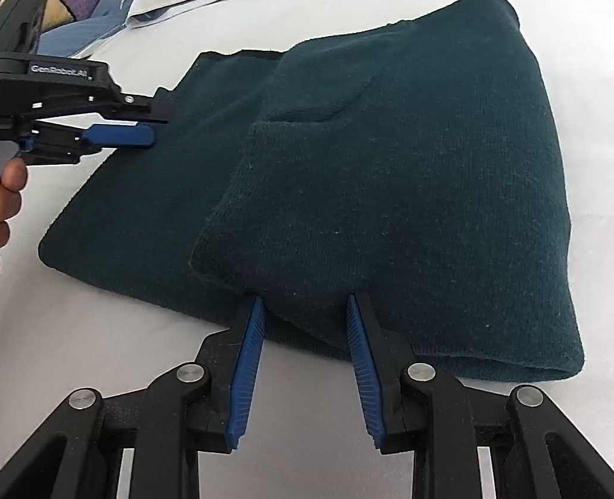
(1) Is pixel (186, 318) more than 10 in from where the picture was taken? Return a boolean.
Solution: False
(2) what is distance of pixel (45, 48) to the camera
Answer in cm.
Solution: 69.6 cm, roughly.
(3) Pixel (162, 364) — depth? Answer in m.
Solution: 0.172 m.
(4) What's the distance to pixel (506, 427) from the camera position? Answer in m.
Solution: 0.065 m.
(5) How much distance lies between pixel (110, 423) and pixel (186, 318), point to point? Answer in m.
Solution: Looks like 0.121 m.
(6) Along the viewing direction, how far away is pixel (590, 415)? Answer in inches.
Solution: Somewhere near 4.1 in.
